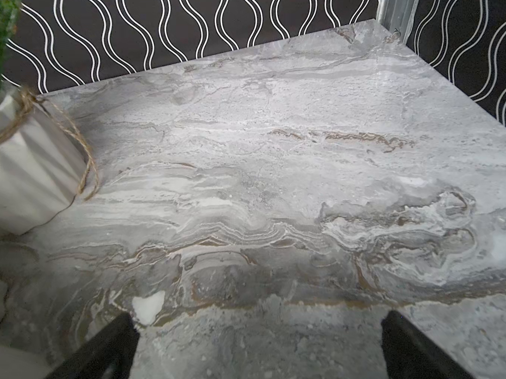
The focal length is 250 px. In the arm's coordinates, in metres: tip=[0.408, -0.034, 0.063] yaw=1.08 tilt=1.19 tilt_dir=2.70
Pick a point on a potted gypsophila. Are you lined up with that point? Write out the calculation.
Potted gypsophila: at (1, 168)
Where the gripper would land if it went straight down: (273, 355)
Error right in the picture ≈ -0.179 m
Error up in the picture ≈ 0.095 m
Picture right, in the arm's axes = (cos(yaw), sin(yaw)) = (cos(1.08), sin(1.08)) = (0.471, 0.882)
Picture up, in the arm's axes = (-sin(yaw), cos(yaw)) = (-0.882, 0.471)
Move = error right × picture right + error up × picture up = -0.179 × (0.471, 0.882) + 0.095 × (-0.882, 0.471) = (-0.168, -0.113) m
New position = tip + move = (0.408, -0.034) + (-0.168, -0.113) = (0.240, -0.147) m
Length of the move = √((-0.168)² + (-0.113)²) = 0.202 m
Lined up (within 0.02 m)? 0.202 ≥ 0.02, so no
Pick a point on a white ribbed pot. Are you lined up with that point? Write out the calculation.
White ribbed pot: at (6, 192)
Where the gripper would land if it went straight down: (273, 355)
Error right in the picture ≈ -0.184 m
Error up in the picture ≈ 0.088 m
Picture right, in the arm's axes = (cos(yaw), sin(yaw)) = (cos(1.08), sin(1.08)) = (0.471, 0.882)
Picture up, in the arm's axes = (-sin(yaw), cos(yaw)) = (-0.882, 0.471)
Move = error right × picture right + error up × picture up = -0.184 × (0.471, 0.882) + 0.088 × (-0.882, 0.471) = (-0.164, -0.121) m
New position = tip + move = (0.408, -0.034) + (-0.164, -0.121) = (0.244, -0.155) m
Length of the move = √((-0.164)² + (-0.121)²) = 0.204 m
Lined up (within 0.02 m)? 0.204 ≥ 0.02, so no
